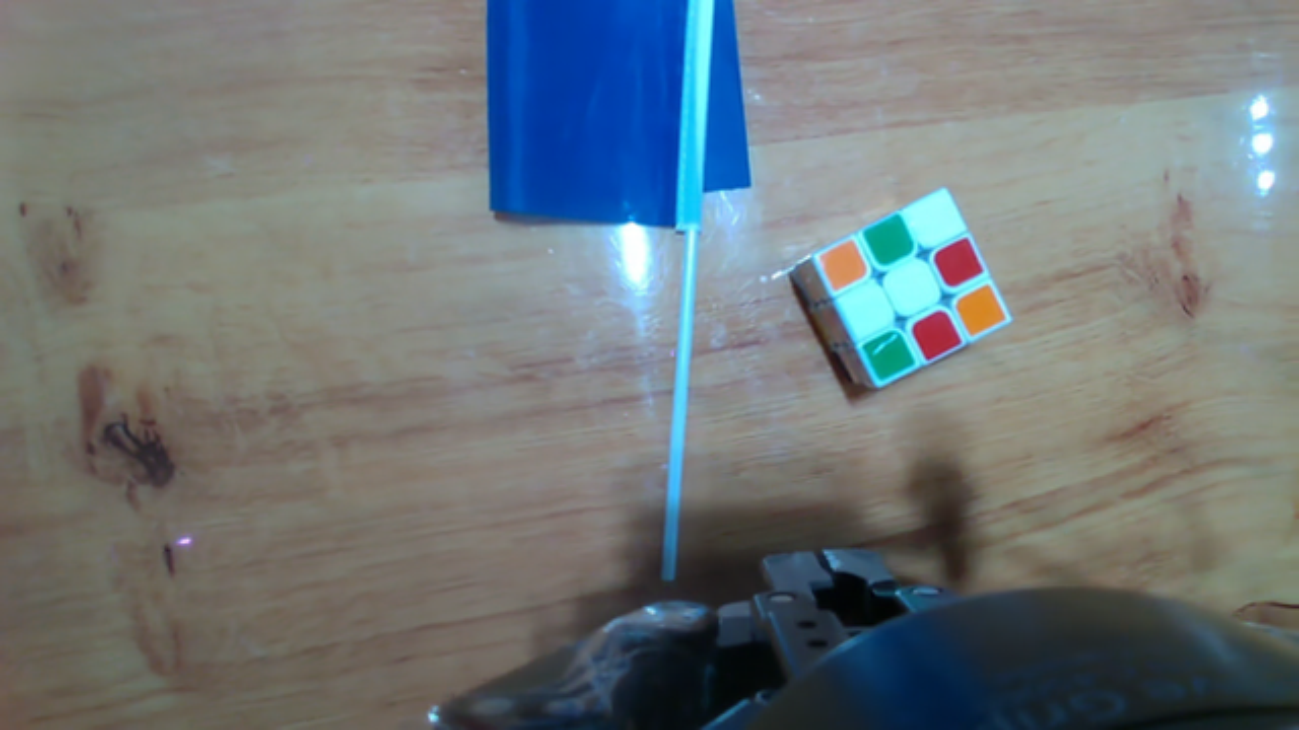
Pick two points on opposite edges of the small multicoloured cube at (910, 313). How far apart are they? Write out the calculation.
Actual span ≈ 5.4 cm
Endpoints: (866, 226), (934, 360)
Span in the image = √((934 - 866)² + (360 - 226)²) = 150 px
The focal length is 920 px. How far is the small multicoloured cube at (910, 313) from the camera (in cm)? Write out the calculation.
Distance from the camera = focal length × actual span / span in the image = 920 × 5.4 / 150 = 33.1 cm
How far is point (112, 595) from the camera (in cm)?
38.9
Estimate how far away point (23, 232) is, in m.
0.384
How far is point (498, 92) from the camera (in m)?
0.381
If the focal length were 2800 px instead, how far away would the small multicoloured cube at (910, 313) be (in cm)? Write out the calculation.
Distance from the camera = focal length × actual span / span in the image = 2800 × 5.4 / 150 = 100.8 cm
